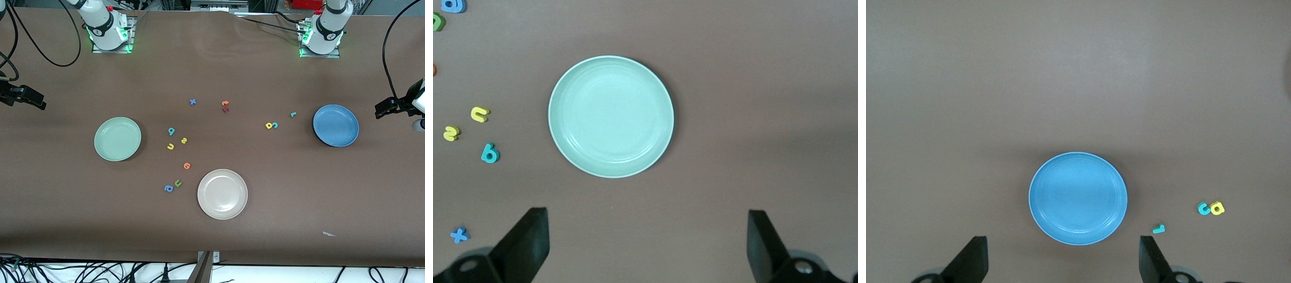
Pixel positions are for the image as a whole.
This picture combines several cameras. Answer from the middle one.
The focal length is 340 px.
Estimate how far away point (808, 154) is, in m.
0.56
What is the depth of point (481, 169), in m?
0.58
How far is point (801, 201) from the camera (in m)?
0.58
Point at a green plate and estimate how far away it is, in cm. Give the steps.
Position in the image: (612, 117)
Endpoints: (548, 117), (674, 117)
Apparent span = 674 - 548 = 126 px
Physical span ~ 20.0 cm
Distance from the camera = focal length * physical span / apparent span = 340 * 20.0 / 126 = 54.0 cm
